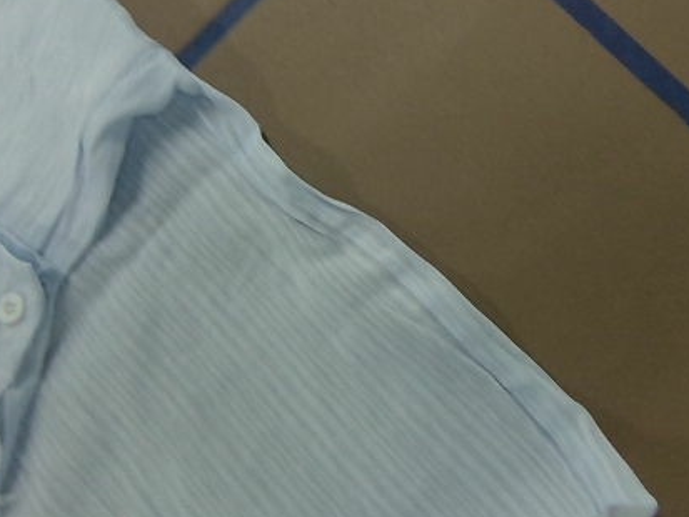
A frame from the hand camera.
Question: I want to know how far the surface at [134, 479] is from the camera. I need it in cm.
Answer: Approximately 30.6 cm.

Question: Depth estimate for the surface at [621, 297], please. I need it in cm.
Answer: The surface at [621, 297] sits about 28.0 cm away.

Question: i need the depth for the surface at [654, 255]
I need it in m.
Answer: I'd say 0.278 m.

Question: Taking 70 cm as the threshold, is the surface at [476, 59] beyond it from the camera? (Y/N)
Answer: N

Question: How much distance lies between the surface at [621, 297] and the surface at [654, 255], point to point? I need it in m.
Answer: 0.020 m

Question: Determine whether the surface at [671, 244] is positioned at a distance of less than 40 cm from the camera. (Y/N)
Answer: Y

